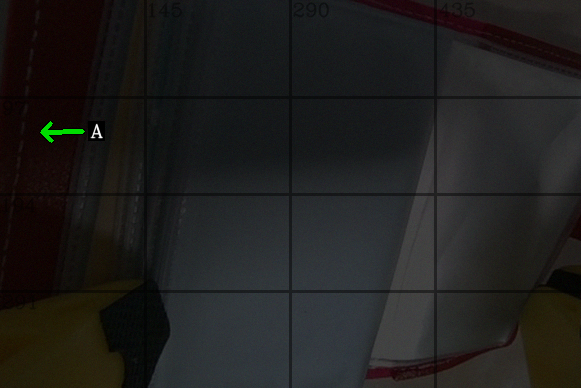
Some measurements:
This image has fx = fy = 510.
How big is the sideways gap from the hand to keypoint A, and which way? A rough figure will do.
left by 6 cm
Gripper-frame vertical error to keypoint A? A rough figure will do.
up by 3 cm
